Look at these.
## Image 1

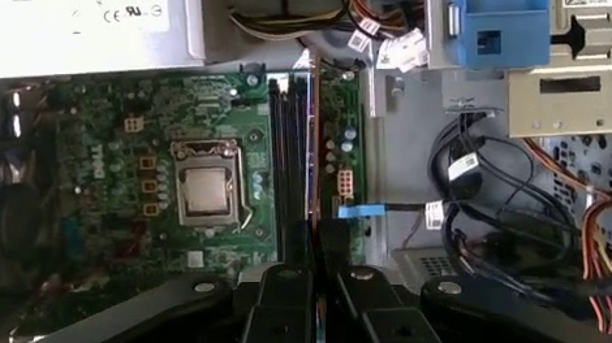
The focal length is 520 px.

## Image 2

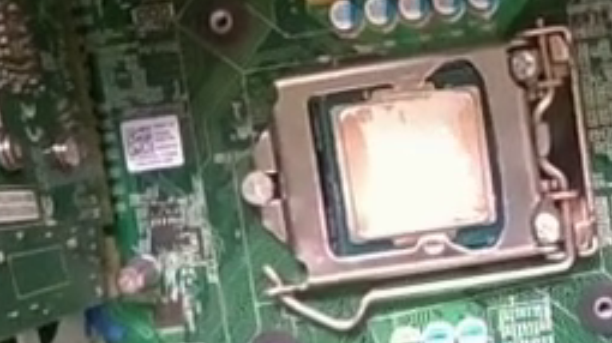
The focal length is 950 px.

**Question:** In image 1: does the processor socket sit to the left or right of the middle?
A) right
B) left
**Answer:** B) left

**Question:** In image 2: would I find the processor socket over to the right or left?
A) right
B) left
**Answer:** A) right

